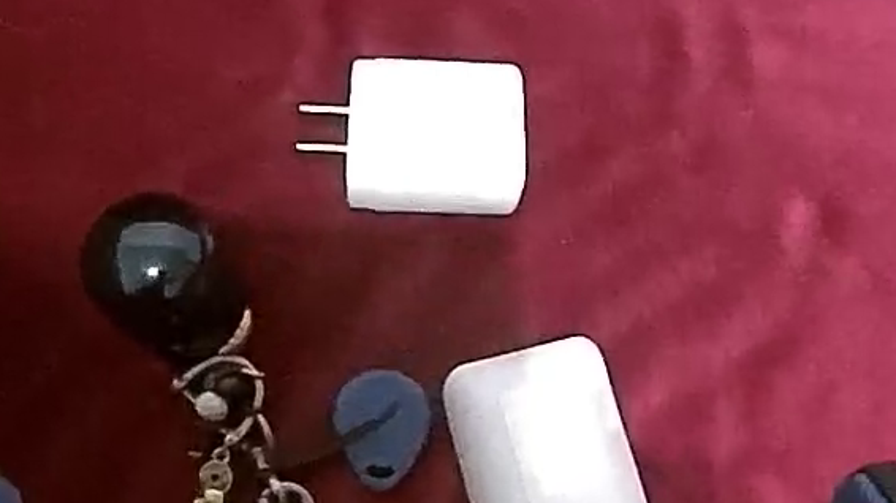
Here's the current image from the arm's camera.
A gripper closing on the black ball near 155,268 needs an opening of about five centimetres.
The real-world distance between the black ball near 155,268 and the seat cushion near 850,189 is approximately twenty-three centimetres.
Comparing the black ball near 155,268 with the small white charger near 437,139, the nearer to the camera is the black ball.
